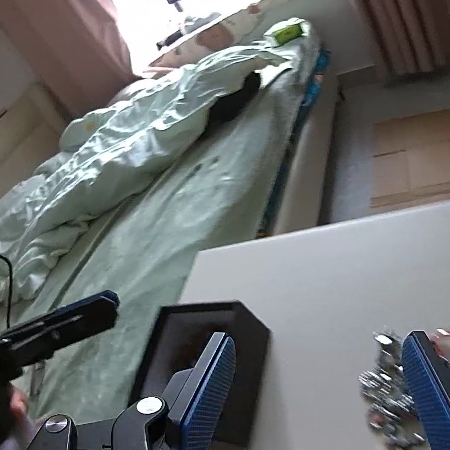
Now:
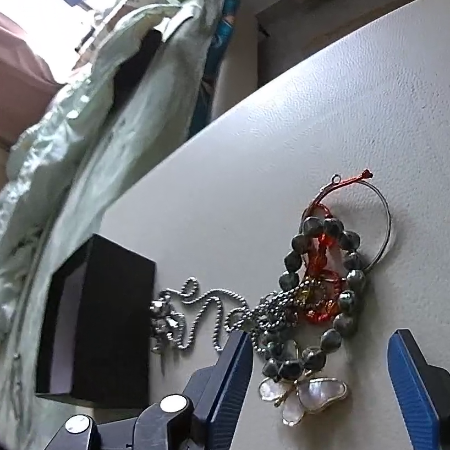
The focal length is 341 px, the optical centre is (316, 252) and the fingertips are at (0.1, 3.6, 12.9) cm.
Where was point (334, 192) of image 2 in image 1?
[444, 336]
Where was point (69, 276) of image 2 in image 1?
[177, 314]
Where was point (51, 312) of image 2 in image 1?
[153, 343]
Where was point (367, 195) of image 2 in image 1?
out of view
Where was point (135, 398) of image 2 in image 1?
[233, 444]
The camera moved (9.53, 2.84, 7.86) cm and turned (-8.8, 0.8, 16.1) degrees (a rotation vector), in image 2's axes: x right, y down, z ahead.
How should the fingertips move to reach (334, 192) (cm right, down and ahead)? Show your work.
Match in image 1: (444, 336)
Lens distortion: too large to triangulate
Depth: about 17.2 cm
Right of the camera = (x - centre x) * depth / focal length = (334 - 316) * 17.2 / 341 = 0.9 cm
Down from the camera = (y - centre y) * depth / focal length = (192 - 252) * 17.2 / 341 = -3.0 cm
From the fingertips = (right, down, depth) - fingertips = (0.9, -3.0, 17.2) - (0.1, 3.6, 12.9) = (0.8, -6.6, 4.3) cm
Between the fingers? no
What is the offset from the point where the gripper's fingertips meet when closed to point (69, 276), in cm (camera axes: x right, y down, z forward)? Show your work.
Match in image 1: (177, 314)
Lens distortion: too large to triangulate
Depth: about 24.5 cm
Right of the camera: about -22.1 cm
Down from the camera: about 2.1 cm
From the fingertips = (right, down, depth) - fingertips = (-22.1, 2.1, 24.5) - (0.1, 3.6, 12.9) = (-22.2, -1.5, 11.6) cm
Between the fingers? no
